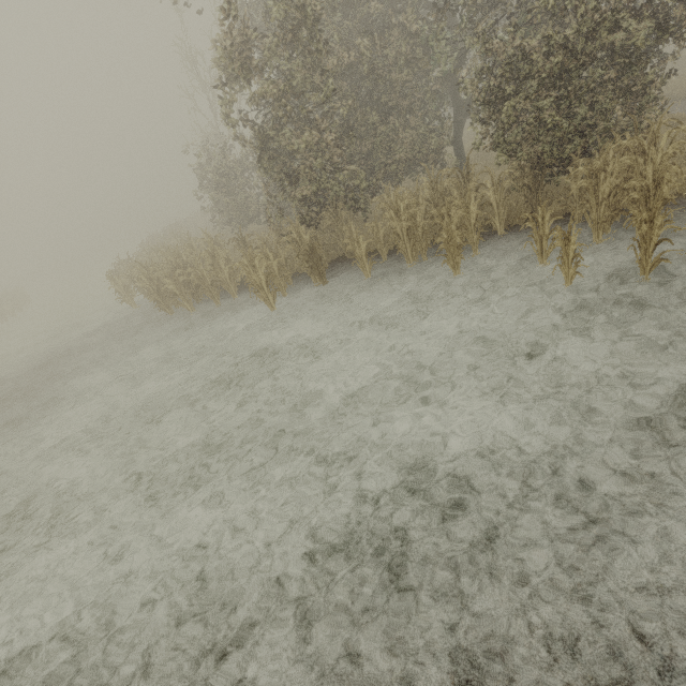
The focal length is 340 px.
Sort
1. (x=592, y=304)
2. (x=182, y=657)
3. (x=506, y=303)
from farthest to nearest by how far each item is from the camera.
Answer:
1. (x=506, y=303)
2. (x=592, y=304)
3. (x=182, y=657)

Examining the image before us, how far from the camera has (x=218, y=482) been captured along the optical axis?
520 cm

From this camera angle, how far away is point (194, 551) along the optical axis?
435 cm

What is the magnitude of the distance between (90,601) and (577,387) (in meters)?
6.67

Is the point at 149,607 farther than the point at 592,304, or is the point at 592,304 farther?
the point at 592,304

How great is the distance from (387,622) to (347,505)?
1.26 metres

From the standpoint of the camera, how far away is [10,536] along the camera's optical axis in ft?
19.0

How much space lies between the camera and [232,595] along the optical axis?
147 inches

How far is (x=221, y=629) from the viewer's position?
3484 mm

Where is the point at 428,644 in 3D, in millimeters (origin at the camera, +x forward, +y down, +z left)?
(2842, 2500, -706)

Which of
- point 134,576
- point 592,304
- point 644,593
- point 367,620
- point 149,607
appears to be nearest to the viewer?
point 644,593

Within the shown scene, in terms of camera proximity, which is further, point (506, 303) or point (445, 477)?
point (506, 303)

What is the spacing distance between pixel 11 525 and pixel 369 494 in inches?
257

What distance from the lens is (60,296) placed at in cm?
3178

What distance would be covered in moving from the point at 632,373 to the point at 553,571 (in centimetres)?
274

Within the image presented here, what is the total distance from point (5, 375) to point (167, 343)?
9.25 m

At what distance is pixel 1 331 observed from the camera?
1008 inches

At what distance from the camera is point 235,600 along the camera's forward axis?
3676 mm

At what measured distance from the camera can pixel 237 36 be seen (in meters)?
8.35

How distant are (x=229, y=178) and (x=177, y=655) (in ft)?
58.8

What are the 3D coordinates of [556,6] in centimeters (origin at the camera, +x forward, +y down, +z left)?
(703, -689, -438)

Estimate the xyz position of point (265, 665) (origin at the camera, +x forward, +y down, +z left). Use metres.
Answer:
(3.11, 2.92, 0.70)

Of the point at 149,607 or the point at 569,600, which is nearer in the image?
the point at 569,600
